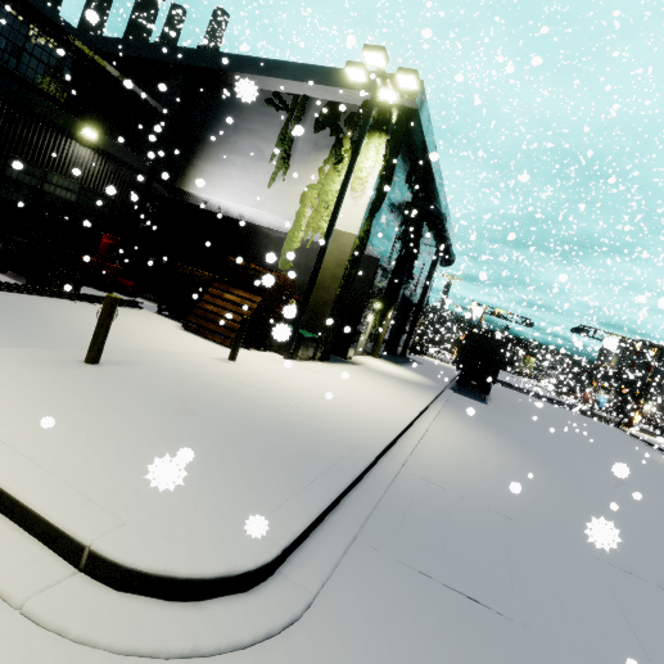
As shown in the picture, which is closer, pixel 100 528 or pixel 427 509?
pixel 100 528

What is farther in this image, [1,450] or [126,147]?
[126,147]

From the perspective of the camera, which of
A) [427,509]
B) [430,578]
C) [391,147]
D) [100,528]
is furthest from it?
[391,147]

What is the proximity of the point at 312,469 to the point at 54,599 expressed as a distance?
3204 mm

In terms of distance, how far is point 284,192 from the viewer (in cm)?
1664

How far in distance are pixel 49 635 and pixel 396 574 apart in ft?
9.87

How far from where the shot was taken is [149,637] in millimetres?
2712

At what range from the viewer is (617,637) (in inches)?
177

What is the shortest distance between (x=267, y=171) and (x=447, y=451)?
13052 mm

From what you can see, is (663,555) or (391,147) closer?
(663,555)

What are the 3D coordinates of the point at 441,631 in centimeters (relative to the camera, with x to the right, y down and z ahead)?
(98, 265, 371)

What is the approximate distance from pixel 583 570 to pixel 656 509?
772 cm

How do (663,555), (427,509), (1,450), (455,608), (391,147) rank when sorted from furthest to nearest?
1. (391,147)
2. (663,555)
3. (427,509)
4. (455,608)
5. (1,450)

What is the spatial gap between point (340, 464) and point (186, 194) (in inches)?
692

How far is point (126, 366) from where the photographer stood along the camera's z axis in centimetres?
735

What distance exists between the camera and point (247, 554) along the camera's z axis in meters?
3.45

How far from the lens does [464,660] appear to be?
11.3ft

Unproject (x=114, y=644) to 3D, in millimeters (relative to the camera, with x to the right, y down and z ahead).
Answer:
(-1315, 1894, 2623)

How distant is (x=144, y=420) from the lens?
5383mm

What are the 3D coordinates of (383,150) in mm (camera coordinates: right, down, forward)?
(1911, -6670, 14793)

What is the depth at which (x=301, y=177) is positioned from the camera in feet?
53.9

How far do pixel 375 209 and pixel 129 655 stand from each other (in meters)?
14.8

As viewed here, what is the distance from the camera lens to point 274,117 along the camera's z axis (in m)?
17.0
